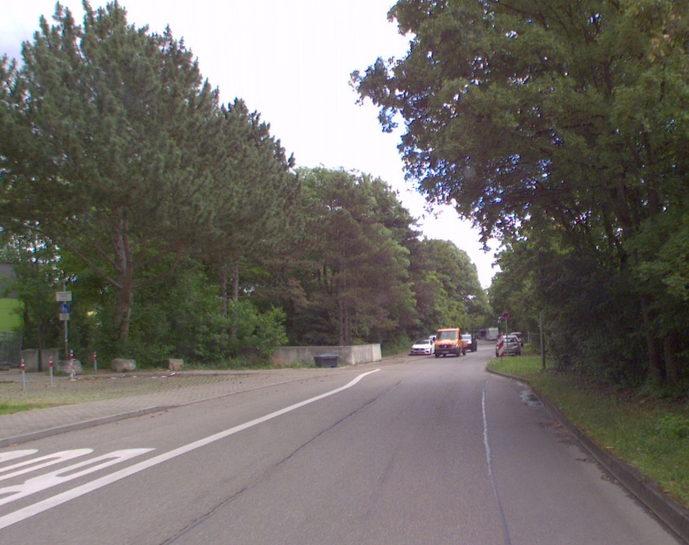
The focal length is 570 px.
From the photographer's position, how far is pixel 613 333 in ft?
39.1

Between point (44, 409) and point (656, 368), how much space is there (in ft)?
41.9

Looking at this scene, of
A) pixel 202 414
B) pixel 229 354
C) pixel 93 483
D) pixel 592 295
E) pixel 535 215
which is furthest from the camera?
pixel 229 354

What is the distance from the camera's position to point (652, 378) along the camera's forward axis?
9.63 metres

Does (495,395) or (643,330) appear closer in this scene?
(643,330)

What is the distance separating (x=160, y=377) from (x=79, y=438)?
13847mm

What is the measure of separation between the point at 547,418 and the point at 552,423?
44 centimetres

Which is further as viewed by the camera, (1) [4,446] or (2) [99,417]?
(2) [99,417]

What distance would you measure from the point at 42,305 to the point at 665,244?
3860cm

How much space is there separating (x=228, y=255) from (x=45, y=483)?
652 inches

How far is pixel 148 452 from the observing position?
816 cm

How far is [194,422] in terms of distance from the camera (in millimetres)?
11150

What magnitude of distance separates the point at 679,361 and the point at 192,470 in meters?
8.26

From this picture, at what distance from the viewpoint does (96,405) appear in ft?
46.4

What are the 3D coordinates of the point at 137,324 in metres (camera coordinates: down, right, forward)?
(2.59, -9.42, 28.77)

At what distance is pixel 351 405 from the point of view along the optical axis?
13.0 m

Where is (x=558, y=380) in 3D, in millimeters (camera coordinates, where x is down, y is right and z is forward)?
(2795, 5682, 14094)

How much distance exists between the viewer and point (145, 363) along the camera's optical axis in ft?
84.6

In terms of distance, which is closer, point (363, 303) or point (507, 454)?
point (507, 454)

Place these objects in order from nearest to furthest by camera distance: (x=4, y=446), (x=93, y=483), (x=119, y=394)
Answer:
(x=93, y=483) < (x=4, y=446) < (x=119, y=394)

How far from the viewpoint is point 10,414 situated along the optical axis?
12.8m

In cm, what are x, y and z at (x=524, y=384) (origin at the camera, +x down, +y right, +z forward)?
(335, 551, 1636)

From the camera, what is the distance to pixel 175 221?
871 inches
